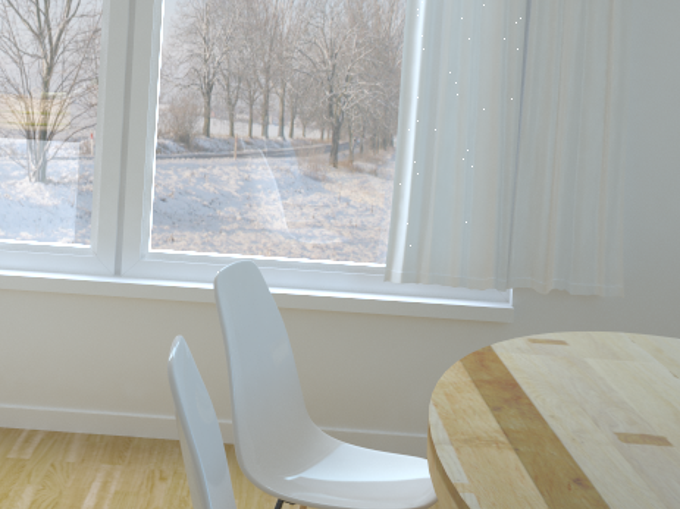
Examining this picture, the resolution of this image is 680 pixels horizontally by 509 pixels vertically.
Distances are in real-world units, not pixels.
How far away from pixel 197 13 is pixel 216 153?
49 cm

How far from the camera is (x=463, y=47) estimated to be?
434 cm

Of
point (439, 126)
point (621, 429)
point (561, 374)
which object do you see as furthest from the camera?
point (439, 126)

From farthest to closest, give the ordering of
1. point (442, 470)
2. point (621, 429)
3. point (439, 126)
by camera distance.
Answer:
point (439, 126), point (621, 429), point (442, 470)

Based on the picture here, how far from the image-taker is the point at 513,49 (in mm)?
4336

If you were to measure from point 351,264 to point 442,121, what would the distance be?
618 mm

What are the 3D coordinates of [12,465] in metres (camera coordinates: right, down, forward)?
(-1.05, 0.67, 4.17)

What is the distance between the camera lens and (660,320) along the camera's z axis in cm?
462

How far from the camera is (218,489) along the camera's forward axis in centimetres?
228

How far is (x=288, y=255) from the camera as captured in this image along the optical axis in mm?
4609

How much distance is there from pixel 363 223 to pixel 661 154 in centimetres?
103

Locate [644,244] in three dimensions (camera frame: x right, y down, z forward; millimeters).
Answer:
(1024, -43, 4574)

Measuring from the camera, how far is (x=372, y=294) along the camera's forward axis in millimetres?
4599

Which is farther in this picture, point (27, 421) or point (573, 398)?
point (27, 421)

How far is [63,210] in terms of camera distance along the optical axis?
14.9 ft

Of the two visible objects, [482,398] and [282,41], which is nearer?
[482,398]

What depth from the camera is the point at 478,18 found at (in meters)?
4.33

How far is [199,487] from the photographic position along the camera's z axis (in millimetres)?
1979

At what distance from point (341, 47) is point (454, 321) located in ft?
3.35

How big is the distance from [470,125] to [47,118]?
1465 millimetres

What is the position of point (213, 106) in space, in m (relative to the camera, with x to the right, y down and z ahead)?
(-0.44, -0.52, 4.51)

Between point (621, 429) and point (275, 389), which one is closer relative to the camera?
point (621, 429)

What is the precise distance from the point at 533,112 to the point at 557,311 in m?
0.70
